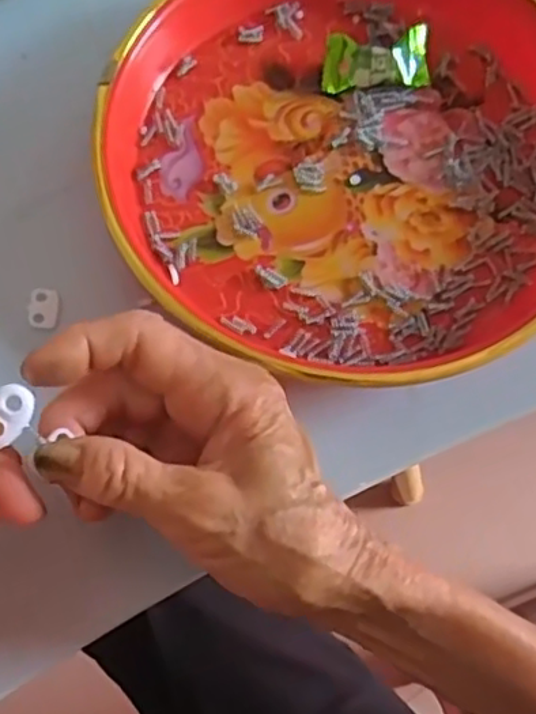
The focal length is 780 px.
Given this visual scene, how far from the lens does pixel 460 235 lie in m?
0.36

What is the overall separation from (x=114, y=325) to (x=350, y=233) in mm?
140

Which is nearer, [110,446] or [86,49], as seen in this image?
[110,446]

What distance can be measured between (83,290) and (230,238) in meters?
0.07

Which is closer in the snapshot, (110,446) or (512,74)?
(110,446)

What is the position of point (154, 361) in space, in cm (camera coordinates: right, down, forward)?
(-3.8, 0.2, 25.8)

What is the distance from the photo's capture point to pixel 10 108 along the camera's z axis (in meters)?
0.38

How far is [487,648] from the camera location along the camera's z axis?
0.877ft

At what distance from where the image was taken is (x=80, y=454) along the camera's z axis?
24.9 cm

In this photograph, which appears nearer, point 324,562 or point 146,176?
point 324,562

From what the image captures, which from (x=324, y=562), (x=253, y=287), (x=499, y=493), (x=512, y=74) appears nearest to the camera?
(x=324, y=562)

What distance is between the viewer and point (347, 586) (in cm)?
25.6

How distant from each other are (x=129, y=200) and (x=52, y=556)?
16.1 cm

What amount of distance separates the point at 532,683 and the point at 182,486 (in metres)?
0.14

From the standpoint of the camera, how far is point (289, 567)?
0.810 feet

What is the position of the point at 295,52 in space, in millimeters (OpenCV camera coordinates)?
(12, -144, 391)

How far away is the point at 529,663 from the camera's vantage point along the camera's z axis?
0.885 feet

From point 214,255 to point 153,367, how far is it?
104 millimetres

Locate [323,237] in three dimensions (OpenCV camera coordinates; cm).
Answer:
(2.4, -5.2, 35.6)

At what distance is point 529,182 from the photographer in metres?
0.37

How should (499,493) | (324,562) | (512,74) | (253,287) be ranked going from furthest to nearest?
(499,493) → (512,74) → (253,287) → (324,562)

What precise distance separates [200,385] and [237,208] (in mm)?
124

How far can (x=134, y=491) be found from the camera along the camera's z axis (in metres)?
0.24
